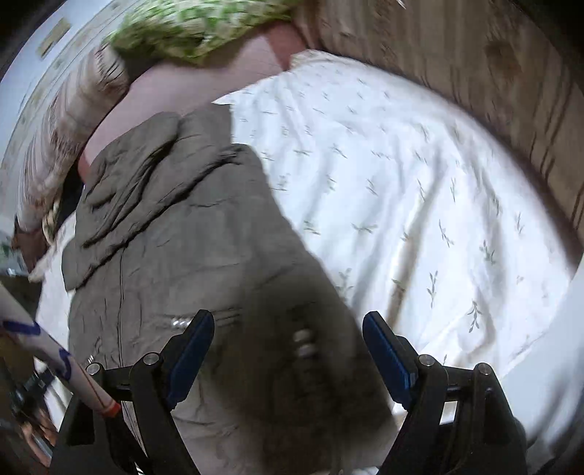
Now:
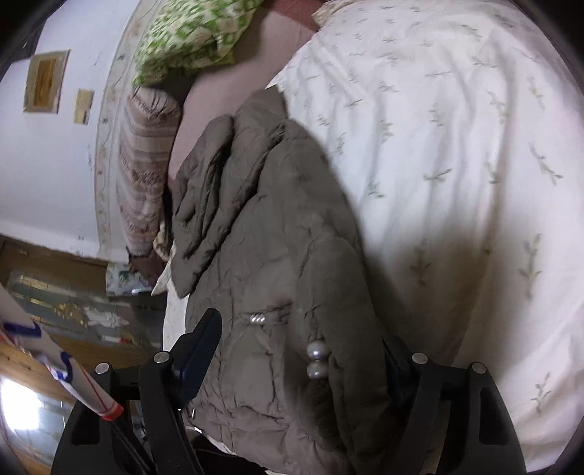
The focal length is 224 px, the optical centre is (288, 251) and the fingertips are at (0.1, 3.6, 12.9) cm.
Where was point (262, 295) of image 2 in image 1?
[193, 299]
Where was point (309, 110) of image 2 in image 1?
[256, 141]
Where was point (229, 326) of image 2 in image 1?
[136, 329]
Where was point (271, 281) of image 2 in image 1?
[207, 287]
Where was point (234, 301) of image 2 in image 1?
[144, 304]
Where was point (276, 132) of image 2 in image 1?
[228, 151]
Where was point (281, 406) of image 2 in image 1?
[211, 411]
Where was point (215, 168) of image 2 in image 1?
[151, 162]
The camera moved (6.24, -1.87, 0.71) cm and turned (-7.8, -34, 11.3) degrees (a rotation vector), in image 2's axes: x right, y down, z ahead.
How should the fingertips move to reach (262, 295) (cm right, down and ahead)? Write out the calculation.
Match in image 1: (193, 299)
Lens distortion: too large to triangulate
Depth by eye: about 19.8 cm
Right of the camera = (x - centre x) * depth / focal length = (262 - 288) * 19.8 / 224 = -2.3 cm
Down from the camera = (y - centre y) * depth / focal length = (295 - 251) * 19.8 / 224 = 3.9 cm
From the fingertips = (right, down, depth) - fingertips = (-2.3, 3.9, 19.8) - (0.1, 3.6, 12.9) = (-2.4, 0.3, 6.9) cm
Between the fingers? no
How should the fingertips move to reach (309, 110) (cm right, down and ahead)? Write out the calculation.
Match in image 1: (256, 141)
Lens distortion: too large to triangulate
Depth by eye: about 26.4 cm
Right of the camera: about 2.9 cm
Down from the camera: about -19.3 cm
From the fingertips = (right, down, depth) - fingertips = (2.9, -19.3, 26.4) - (0.1, 3.6, 12.9) = (2.8, -22.9, 13.5) cm
Between the fingers? no
